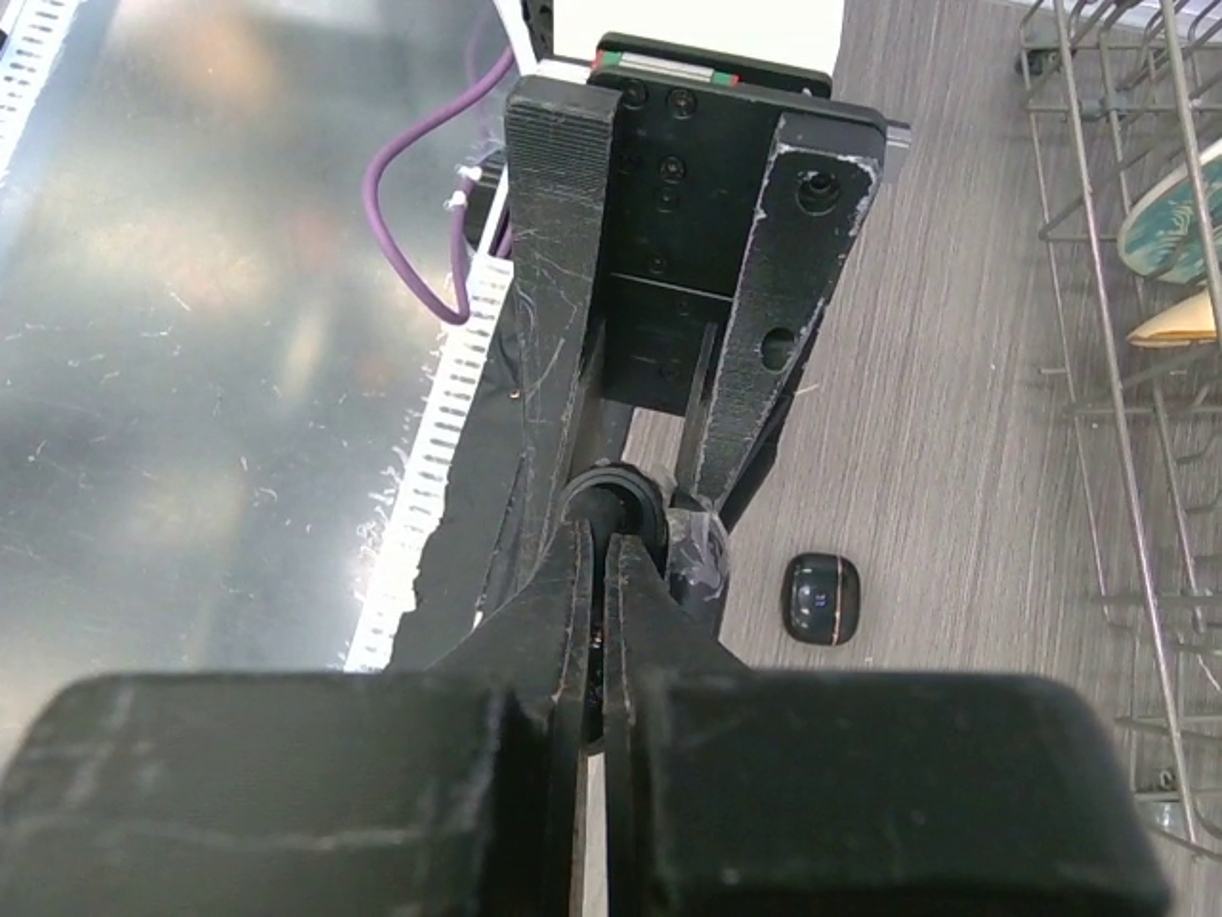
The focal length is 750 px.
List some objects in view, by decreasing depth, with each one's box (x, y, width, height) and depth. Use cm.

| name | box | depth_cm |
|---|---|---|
| metal wire basket | [1016, 0, 206, 860] | 47.2 |
| white measuring tape | [344, 256, 168, 416] | 46.3 |
| black computer mouse | [781, 552, 80, 94] | 42.8 |
| green patterned object | [1119, 141, 103, 144] | 40.3 |

